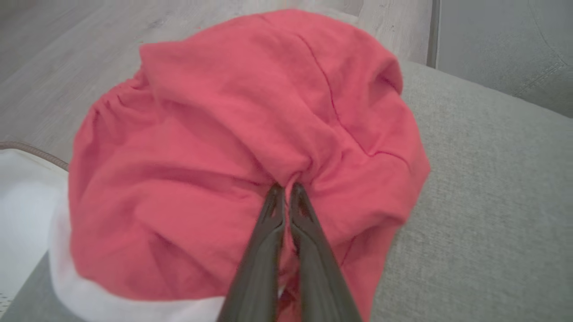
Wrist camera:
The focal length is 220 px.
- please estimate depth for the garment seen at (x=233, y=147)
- about 9.8cm
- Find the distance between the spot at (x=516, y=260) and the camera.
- about 10.4cm
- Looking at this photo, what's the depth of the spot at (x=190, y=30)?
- about 73.8cm
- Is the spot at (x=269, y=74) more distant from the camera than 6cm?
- yep
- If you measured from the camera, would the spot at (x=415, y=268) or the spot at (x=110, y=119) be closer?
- the spot at (x=415, y=268)
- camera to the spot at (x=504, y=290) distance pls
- about 9.8cm
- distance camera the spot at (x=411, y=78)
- about 16.7cm
